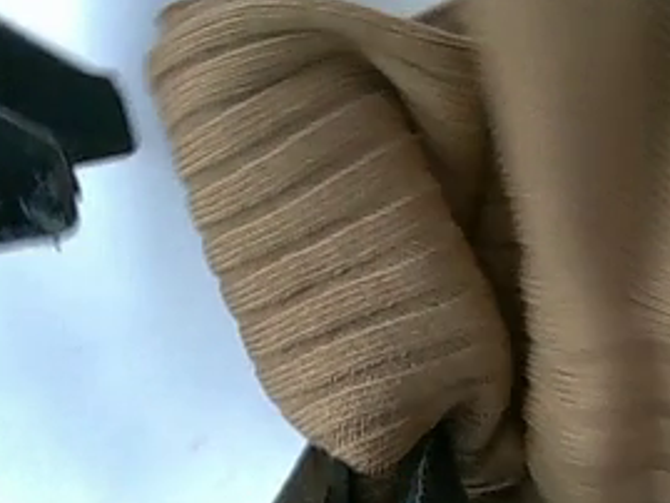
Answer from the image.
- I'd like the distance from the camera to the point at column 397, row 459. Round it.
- 12 cm
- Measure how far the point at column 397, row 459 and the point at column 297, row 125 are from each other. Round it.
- 4 cm
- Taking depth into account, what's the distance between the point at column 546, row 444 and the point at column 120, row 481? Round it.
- 16 cm
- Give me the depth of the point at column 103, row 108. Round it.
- 18 cm
